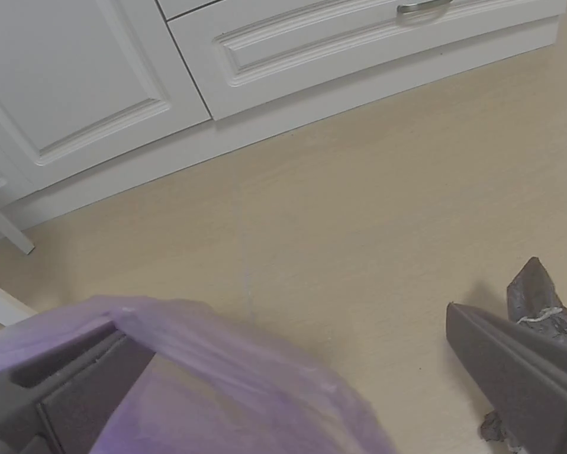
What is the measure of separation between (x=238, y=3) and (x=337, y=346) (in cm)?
44.4

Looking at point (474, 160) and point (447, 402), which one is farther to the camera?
point (474, 160)

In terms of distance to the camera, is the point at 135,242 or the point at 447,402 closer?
the point at 447,402

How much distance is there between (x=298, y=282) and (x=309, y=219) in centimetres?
9.3

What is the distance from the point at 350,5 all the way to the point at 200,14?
22.3 cm

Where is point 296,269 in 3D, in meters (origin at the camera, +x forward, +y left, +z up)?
(0.387, -0.017, -0.053)

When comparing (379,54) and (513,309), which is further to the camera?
(379,54)

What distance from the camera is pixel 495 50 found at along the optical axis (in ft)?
1.550

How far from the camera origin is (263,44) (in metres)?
0.398

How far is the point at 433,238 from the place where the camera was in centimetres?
35.1

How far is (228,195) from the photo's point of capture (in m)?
0.500

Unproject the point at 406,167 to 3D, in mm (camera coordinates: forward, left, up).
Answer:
(423, -182, 82)

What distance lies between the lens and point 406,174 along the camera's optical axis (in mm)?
417

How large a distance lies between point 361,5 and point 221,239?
0.410 m

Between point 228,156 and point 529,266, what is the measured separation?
0.492m

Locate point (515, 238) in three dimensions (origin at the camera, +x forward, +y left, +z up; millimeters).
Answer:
(312, -273, -25)

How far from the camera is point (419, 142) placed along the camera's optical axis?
1.452ft

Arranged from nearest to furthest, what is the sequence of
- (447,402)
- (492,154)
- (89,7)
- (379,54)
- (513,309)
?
1. (513,309)
2. (447,402)
3. (89,7)
4. (492,154)
5. (379,54)

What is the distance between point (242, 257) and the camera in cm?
42.0

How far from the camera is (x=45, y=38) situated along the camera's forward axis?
0.322m

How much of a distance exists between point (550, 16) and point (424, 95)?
0.365 meters

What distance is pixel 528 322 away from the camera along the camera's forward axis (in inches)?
7.49

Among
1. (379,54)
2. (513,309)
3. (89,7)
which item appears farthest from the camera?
(379,54)
